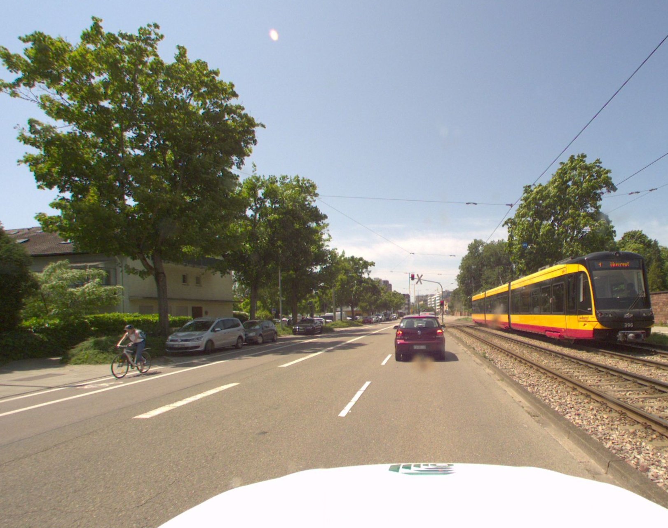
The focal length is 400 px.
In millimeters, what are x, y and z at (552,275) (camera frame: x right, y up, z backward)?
(9428, -426, -15773)

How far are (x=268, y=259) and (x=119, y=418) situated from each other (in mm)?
26230

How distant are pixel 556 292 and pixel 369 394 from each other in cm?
1168

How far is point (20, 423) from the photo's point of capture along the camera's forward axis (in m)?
7.05

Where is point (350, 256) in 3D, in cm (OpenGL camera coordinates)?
(335, 107, -7125)

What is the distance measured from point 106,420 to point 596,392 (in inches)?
304

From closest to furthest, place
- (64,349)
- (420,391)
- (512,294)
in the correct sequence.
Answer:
(420,391) → (64,349) → (512,294)

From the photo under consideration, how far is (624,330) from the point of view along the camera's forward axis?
41.1ft

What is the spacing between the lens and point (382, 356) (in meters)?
13.8

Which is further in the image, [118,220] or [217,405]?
[118,220]

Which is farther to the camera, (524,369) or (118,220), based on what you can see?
(118,220)

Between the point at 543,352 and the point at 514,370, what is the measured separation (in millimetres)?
5211

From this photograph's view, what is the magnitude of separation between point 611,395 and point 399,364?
21.7 feet

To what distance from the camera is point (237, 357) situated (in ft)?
56.8

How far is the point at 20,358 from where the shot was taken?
18.8 metres

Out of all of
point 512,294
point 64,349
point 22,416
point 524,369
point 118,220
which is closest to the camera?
point 22,416

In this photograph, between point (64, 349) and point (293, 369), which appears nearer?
point (293, 369)

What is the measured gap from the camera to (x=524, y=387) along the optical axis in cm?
664

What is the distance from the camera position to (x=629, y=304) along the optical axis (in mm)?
11316

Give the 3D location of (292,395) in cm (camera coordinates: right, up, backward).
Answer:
(-71, -241, -746)

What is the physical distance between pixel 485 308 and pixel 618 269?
2241 cm

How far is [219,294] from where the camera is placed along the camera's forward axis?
4117cm

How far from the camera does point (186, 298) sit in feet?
122
